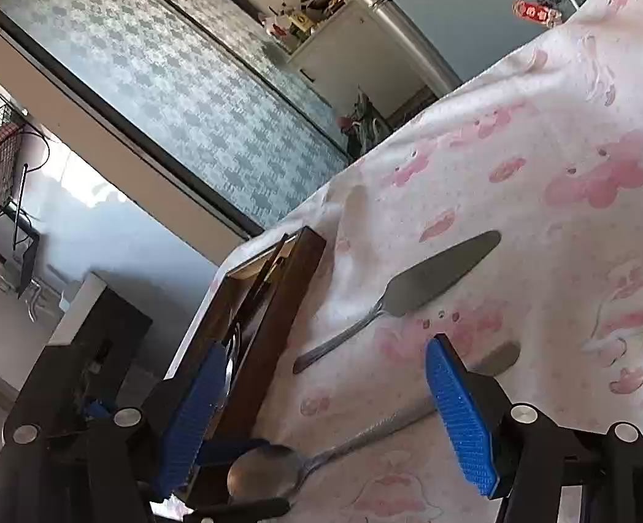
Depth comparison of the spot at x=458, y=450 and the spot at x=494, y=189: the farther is the spot at x=494, y=189.
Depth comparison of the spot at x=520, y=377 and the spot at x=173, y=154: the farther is the spot at x=173, y=154.
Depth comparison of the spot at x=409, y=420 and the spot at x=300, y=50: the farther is the spot at x=300, y=50.
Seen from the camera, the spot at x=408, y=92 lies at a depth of 196.0 centimetres.
